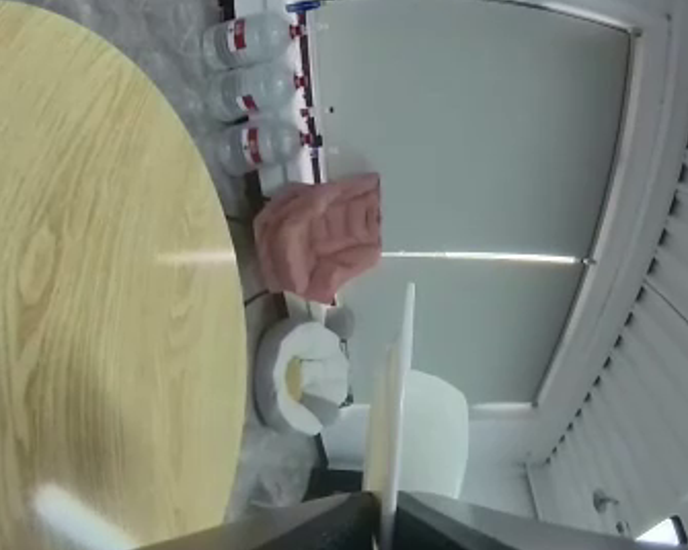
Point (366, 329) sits 256 cm from the camera.
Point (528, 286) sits 218 cm from the camera.
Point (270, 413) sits 186 cm from the camera.
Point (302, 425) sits 194 cm from the camera.
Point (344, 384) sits 239 cm from the camera.
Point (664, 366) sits 139 cm from the camera.
